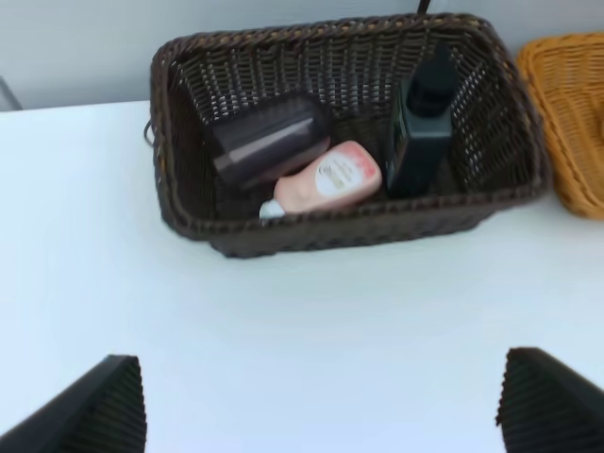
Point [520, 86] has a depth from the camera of forty-eight centimetres.
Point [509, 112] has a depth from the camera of forty-nine centimetres.
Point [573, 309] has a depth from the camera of fifty-one centimetres.
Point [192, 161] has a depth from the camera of fifty-one centimetres.
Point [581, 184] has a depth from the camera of forty-eight centimetres.
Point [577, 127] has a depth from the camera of fifty-seven centimetres.
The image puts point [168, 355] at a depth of forty-eight centimetres.
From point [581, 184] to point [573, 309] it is eleven centimetres.
